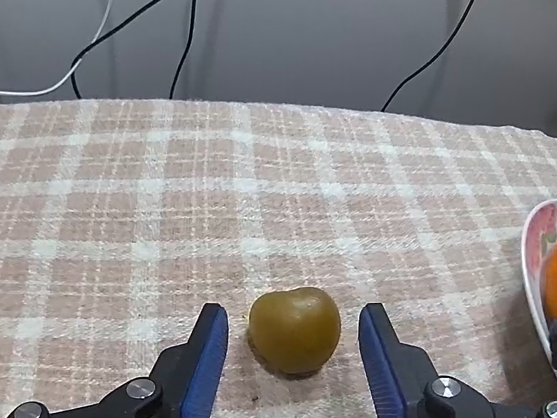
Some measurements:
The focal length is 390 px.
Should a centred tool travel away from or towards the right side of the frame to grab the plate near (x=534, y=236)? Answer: Towards.
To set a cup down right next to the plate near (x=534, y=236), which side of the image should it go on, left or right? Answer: Right.
